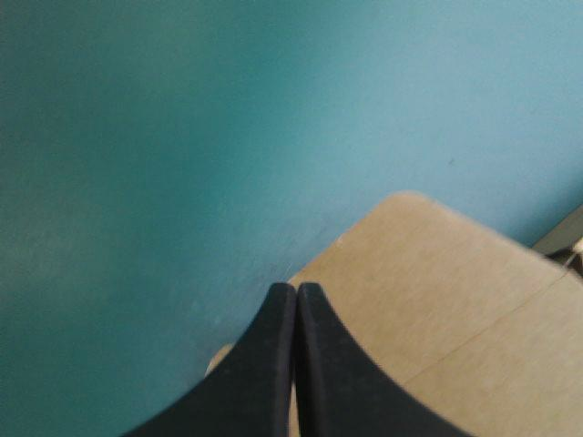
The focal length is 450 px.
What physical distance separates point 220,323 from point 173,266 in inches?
2.50

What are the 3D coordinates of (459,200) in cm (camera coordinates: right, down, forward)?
(14.4, 0.3, 38.5)

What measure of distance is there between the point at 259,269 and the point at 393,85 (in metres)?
0.208

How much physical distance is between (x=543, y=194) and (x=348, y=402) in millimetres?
377

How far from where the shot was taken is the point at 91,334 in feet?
1.233

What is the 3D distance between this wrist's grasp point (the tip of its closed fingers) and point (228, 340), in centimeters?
26.4

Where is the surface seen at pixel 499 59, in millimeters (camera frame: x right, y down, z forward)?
(192, -127, 418)

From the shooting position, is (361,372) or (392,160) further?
(392,160)

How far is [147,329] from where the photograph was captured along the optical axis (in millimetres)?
374

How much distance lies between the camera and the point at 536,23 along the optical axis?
426 mm

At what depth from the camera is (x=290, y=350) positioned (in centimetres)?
9.0

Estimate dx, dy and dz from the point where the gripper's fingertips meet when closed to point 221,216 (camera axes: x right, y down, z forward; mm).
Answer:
(-61, -16, 270)

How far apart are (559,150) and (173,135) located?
0.341m

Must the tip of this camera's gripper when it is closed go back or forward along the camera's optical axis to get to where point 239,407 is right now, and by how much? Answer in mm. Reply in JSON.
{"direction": "back", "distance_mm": 57}

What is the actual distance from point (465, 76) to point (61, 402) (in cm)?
44.4

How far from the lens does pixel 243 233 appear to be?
38.8 cm

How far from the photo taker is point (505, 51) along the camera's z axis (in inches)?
16.54

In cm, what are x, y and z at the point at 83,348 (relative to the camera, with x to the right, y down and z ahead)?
(-17.0, 12.4, 37.4)

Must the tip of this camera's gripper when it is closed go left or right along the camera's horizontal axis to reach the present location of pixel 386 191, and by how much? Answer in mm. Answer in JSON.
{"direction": "right", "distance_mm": 82}

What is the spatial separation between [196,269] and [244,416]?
0.329m

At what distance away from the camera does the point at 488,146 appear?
1.301 ft

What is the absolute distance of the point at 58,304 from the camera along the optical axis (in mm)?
382

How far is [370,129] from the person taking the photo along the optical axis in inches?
15.99
